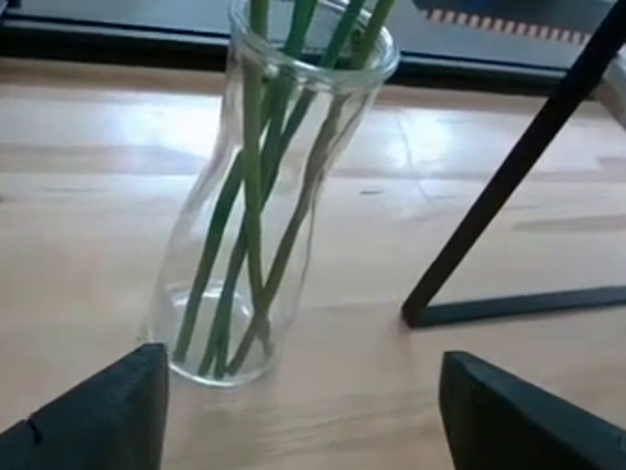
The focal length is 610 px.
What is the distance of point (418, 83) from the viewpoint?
462mm

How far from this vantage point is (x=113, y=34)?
36.2cm

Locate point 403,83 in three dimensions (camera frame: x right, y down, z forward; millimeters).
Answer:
(64, -109, 457)

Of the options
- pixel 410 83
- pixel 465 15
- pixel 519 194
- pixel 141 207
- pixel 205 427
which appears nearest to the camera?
pixel 205 427

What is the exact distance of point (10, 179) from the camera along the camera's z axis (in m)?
0.282

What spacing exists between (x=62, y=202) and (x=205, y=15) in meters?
0.189

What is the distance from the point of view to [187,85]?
1.235ft

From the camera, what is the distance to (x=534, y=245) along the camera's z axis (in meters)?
0.379

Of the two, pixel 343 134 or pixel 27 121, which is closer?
pixel 343 134

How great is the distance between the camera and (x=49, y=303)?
0.245m

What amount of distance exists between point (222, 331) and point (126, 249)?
3.10 inches

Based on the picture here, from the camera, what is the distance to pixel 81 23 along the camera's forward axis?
0.359 meters

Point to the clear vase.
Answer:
(269,194)

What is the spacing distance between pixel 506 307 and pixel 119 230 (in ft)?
0.670

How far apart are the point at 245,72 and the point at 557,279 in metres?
0.266

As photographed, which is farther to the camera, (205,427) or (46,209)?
(46,209)

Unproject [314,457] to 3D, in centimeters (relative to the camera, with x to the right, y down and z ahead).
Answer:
(0.1, 8.9, 23.8)

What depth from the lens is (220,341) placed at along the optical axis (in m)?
0.230
